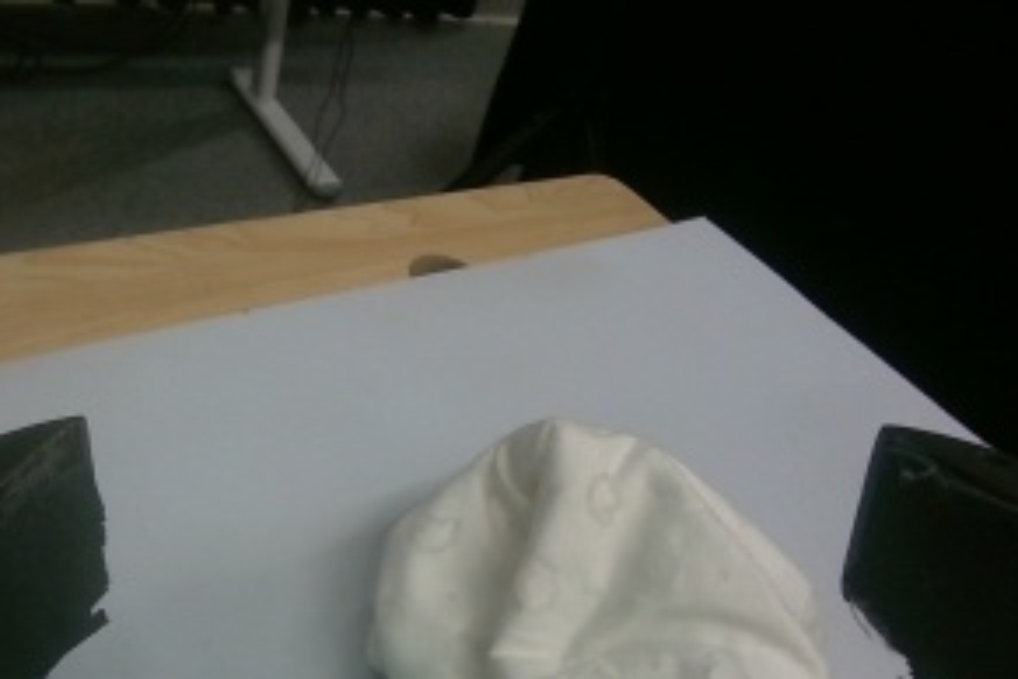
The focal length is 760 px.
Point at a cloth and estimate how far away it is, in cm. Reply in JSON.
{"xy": [613, 631], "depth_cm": 23.7}
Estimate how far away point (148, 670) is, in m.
0.258
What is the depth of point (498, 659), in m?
0.233
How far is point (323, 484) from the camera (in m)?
0.330
